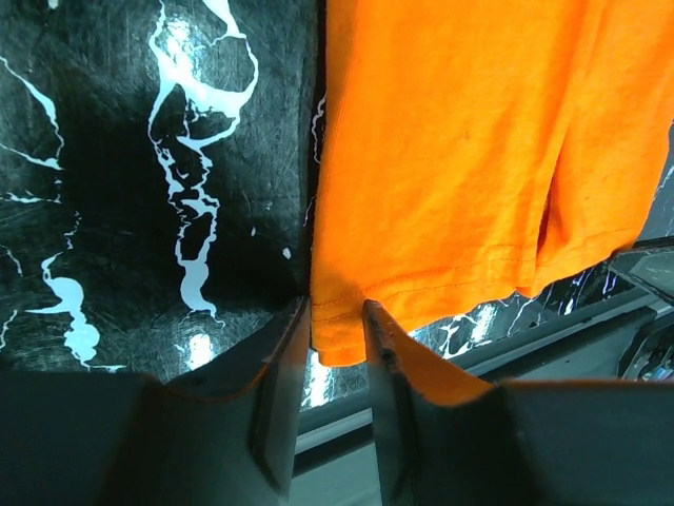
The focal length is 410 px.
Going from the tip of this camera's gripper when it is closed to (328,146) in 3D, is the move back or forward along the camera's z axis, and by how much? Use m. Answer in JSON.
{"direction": "back", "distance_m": 0.026}

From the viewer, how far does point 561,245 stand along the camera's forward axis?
0.197m

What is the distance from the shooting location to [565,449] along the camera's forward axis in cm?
3.0

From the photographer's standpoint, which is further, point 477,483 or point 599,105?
point 599,105

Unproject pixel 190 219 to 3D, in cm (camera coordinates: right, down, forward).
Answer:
(-4.2, -1.0, 11.5)

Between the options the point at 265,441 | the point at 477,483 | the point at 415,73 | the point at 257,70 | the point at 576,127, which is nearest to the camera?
the point at 477,483

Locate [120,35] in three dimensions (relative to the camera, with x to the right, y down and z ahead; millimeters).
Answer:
(-47, -48, 88)

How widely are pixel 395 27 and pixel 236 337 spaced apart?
11.0 cm

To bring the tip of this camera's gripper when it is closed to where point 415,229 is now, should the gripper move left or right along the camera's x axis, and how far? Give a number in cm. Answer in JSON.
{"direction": "right", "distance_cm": 3.1}

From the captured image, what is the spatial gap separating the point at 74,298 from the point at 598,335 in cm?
36.7

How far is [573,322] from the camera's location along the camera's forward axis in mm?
305

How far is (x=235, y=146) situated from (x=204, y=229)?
1.01 inches

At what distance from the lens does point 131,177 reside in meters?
0.102

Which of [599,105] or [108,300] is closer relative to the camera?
[108,300]

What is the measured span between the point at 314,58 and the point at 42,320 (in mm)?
101

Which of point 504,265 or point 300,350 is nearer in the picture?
point 300,350

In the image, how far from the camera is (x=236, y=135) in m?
0.111

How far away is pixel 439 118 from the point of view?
0.140 meters

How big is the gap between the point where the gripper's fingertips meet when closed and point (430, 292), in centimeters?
4.6

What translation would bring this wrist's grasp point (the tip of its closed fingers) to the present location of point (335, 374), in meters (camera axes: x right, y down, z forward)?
(0.001, 0.032, 0.031)

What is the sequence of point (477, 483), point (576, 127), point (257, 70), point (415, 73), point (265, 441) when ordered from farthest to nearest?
point (576, 127) > point (415, 73) > point (257, 70) > point (265, 441) > point (477, 483)

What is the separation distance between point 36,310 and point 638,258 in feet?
0.950

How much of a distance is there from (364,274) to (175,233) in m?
0.068

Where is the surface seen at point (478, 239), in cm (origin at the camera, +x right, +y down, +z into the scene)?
(6.0, -0.7, 17.5)

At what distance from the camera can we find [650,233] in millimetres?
289

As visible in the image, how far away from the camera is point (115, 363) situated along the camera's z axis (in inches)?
4.85

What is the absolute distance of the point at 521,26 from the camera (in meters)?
0.140
